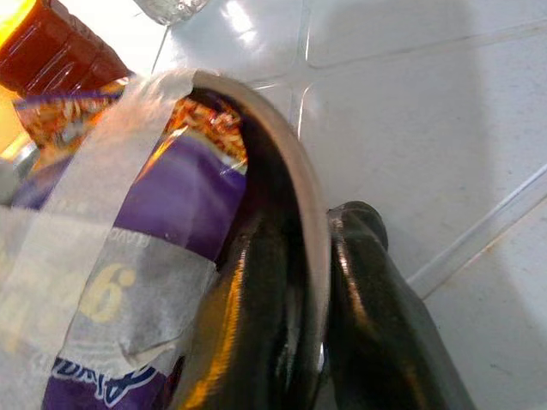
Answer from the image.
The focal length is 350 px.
- further back: the spot at pixel (331, 126) or the spot at pixel (119, 59): the spot at pixel (119, 59)
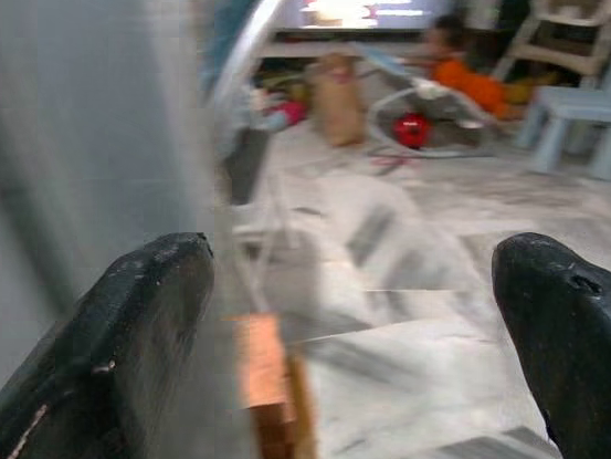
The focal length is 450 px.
- further back: the spot at pixel (577, 449) or the spot at pixel (440, 457): the spot at pixel (440, 457)
